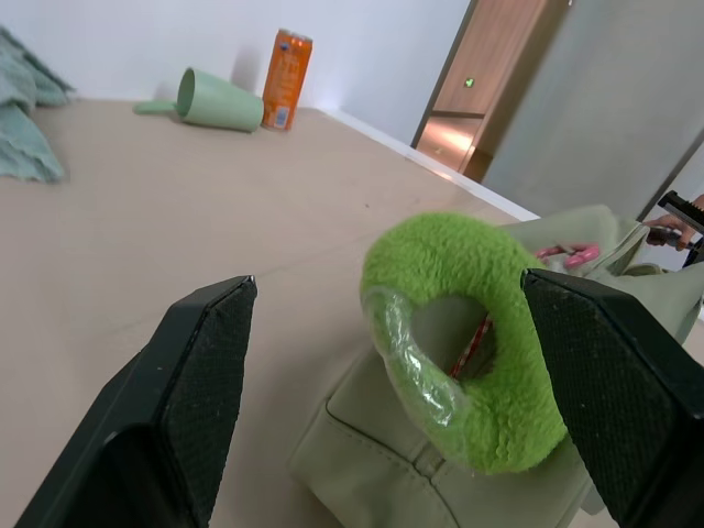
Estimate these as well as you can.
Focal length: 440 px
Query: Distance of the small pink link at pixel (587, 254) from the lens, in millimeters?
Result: 191
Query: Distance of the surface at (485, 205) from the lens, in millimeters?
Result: 724
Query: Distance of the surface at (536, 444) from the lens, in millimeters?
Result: 116
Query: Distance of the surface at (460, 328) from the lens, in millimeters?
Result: 144
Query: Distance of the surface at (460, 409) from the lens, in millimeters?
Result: 122
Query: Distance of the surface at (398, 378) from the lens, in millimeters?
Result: 127
